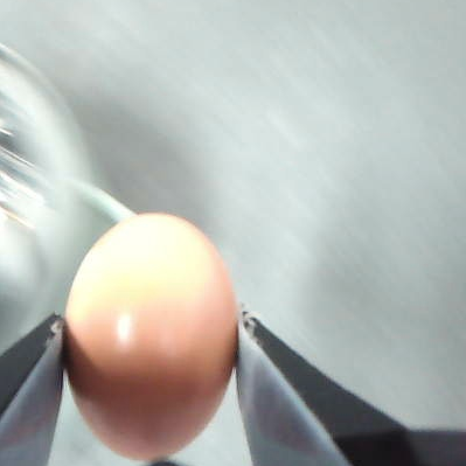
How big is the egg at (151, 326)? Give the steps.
Actual size ≈ 5.7 cm
Opposite edges: (151, 214), (151, 459)
Size in pixels = 459 − 214 = 245 px
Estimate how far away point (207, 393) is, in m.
0.112
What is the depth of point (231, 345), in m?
0.119
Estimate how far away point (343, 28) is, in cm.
41.2
